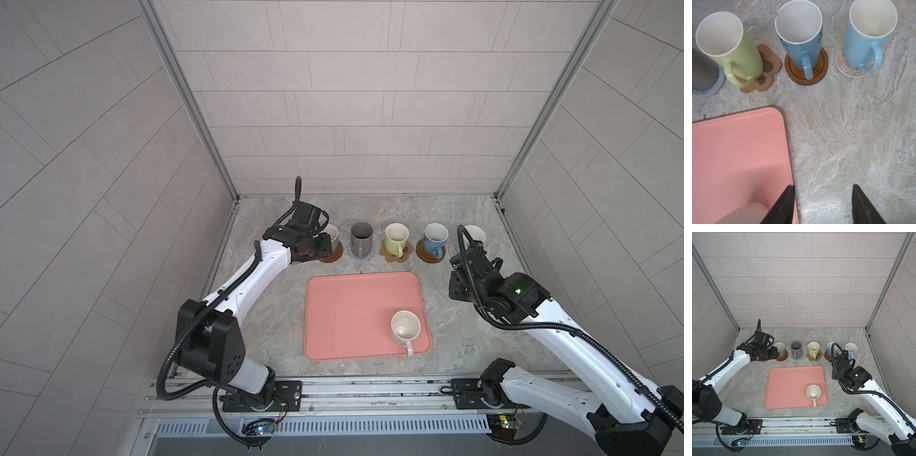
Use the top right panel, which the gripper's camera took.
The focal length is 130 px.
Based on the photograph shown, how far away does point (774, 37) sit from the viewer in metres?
0.366

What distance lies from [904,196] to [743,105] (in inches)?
16.40

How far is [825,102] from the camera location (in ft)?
0.998

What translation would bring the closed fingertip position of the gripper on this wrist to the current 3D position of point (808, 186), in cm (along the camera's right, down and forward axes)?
(0.0, 9.5, 17.7)

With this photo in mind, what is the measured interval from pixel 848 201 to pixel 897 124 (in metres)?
0.196

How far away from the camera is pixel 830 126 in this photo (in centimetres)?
28.9

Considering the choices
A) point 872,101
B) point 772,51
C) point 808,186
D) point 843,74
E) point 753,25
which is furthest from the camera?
point 753,25

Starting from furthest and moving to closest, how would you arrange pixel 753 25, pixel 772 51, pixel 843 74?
pixel 753 25 → pixel 772 51 → pixel 843 74

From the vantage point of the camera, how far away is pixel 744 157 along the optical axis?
11.85 inches

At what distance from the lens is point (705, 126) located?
1.088 feet

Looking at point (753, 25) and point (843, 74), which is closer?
point (843, 74)

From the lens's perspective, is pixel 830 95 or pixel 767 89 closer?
pixel 830 95

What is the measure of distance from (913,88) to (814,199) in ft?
1.099

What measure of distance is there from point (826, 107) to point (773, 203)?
0.749 feet

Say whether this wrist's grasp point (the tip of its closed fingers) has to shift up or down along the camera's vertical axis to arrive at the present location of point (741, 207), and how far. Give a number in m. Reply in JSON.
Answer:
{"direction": "down", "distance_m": 0.118}

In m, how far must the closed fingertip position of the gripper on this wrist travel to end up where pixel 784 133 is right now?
0.209

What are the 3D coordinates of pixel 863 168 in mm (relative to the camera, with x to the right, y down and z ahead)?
(133, 119, 256)

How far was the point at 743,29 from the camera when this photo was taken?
0.244 metres

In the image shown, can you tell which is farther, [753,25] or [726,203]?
[753,25]

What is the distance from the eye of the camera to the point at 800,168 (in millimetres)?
278

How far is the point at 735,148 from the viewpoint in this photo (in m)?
0.310

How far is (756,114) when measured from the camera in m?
0.319

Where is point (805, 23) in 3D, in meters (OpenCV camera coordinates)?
(0.005, -0.163, 0.263)

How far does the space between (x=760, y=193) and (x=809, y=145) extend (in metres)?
0.143

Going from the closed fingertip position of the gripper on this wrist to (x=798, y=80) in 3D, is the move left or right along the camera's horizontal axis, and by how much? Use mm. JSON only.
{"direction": "left", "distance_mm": 24}

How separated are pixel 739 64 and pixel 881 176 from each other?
1.186ft

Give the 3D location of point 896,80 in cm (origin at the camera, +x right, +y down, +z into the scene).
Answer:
(23.2, -7.3, 29.0)
